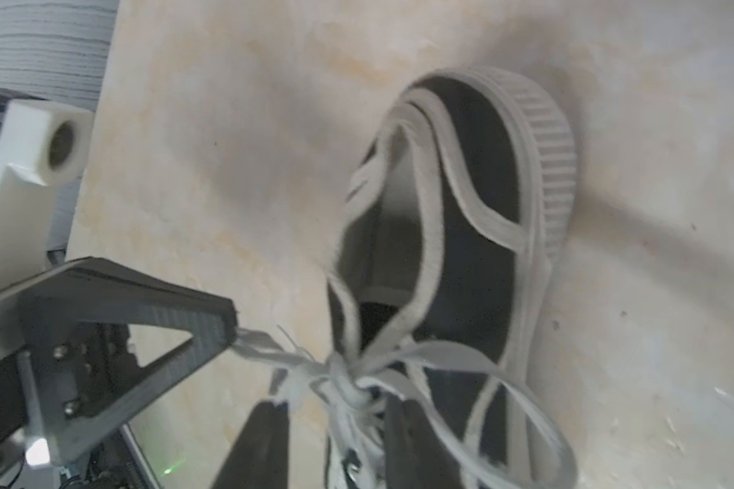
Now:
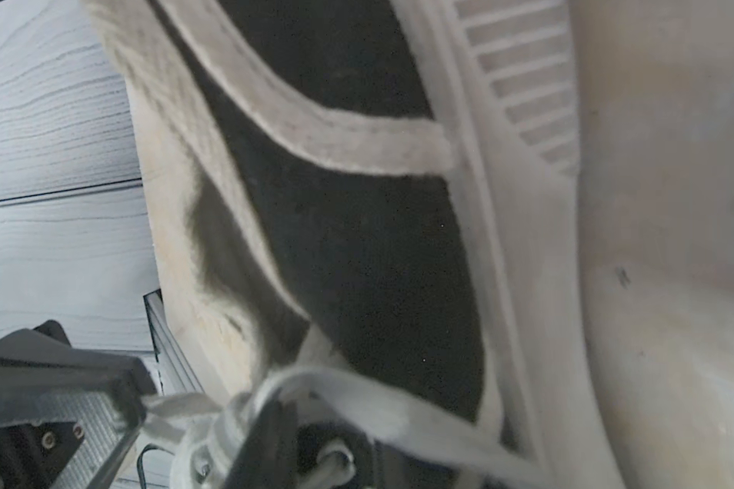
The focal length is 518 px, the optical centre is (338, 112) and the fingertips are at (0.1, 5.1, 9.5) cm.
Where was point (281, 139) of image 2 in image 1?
[467, 214]
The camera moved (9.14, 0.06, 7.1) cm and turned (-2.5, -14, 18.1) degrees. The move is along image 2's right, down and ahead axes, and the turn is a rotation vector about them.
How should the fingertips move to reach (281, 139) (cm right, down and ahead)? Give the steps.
Same point in image 1: (467, 214)
Lens distortion: small
With the camera's turn undone = (467, 214) rotated by (2.5, 14, -18.1) degrees = (635, 130)
Parallax in x = 635 - 281 = 354 px
Pixels from centre = 635 - 338 = 297 px
Depth = (focal length * move right - pixels from centre * move ahead) / parallax = (518 * 9.14 - 297 * 7.1) / 354 = (4734.52 - 2108.7) / 354 = 2625.82 / 354 = 7.4 cm
Right of the camera = (x - centre x) * depth / focal length = (281 - 338) * 7.4 / 518 = -0.8 cm
Down from the camera = (y - centre y) * depth / focal length = (139 - 112) * 7.4 / 518 = 0.4 cm
Offset = (right, down, depth) - fingertips = (-0.8, 0.4, 7.4) - (0.1, 5.1, 9.5) = (-0.9, -4.7, -2.1) cm
Would the fingertips close on that exact spot? no
